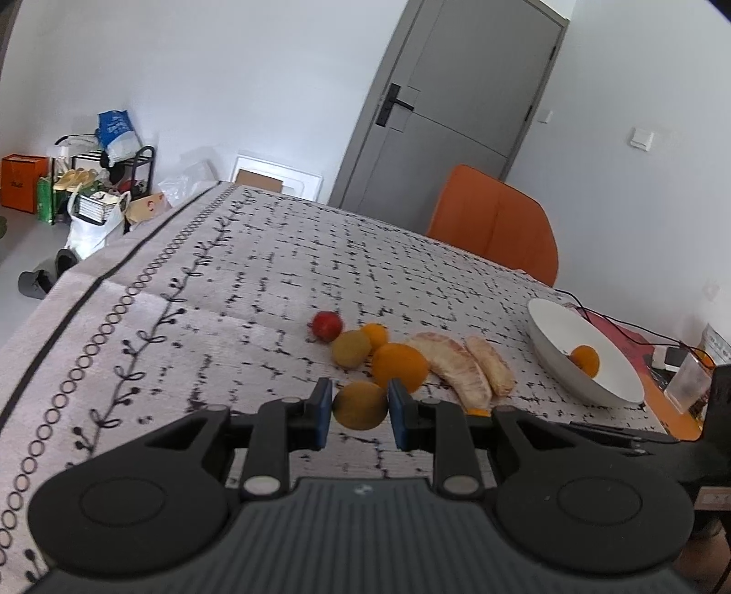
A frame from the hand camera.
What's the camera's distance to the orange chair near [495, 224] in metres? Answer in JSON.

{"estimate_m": 0.9}

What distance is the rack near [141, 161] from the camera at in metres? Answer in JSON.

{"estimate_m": 1.4}

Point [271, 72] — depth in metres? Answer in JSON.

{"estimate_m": 1.3}

